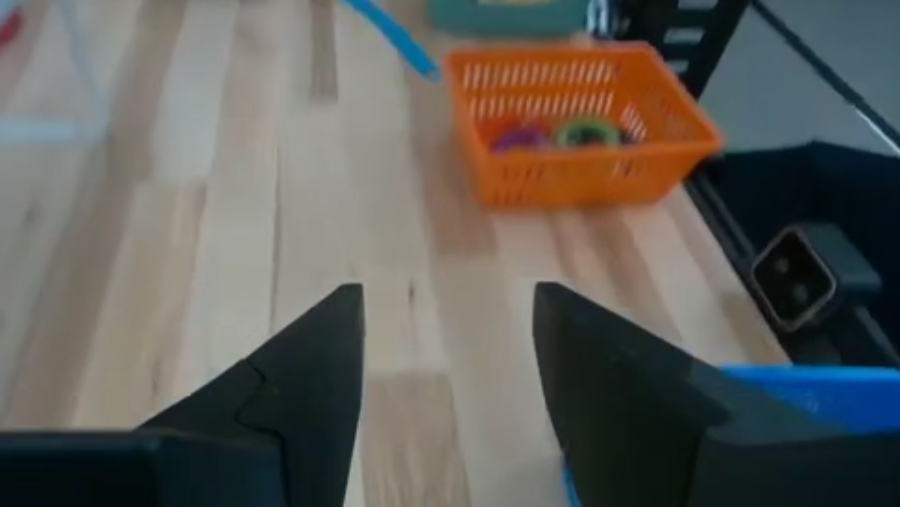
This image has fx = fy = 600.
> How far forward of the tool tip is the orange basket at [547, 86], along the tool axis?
34.1 cm
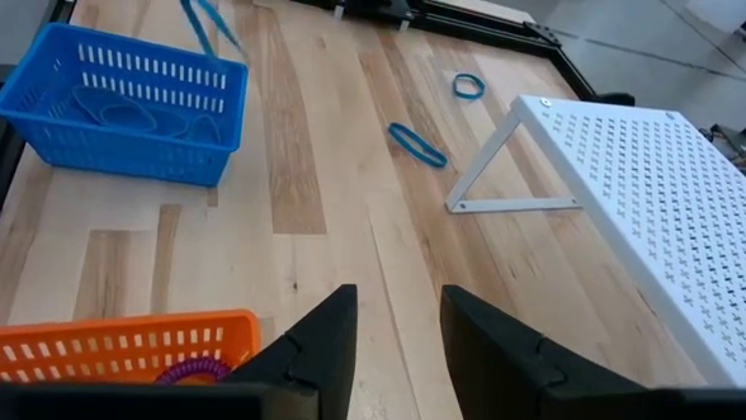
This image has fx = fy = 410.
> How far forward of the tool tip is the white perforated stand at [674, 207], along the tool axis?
18.7 cm
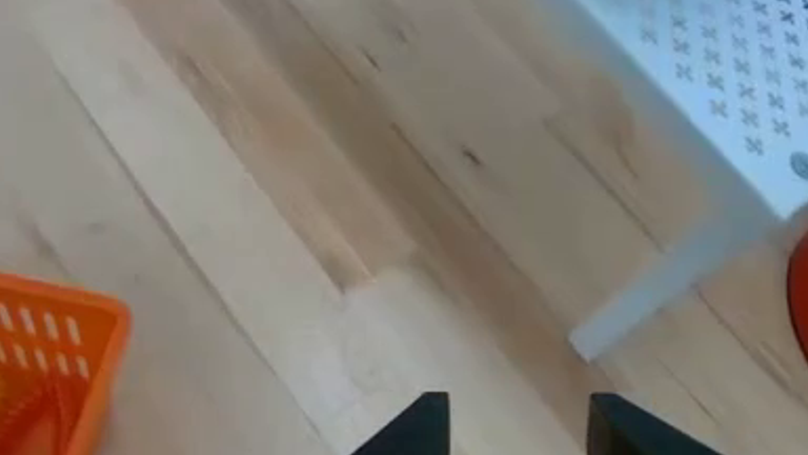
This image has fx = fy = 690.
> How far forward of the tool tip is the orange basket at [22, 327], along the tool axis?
11.3 cm
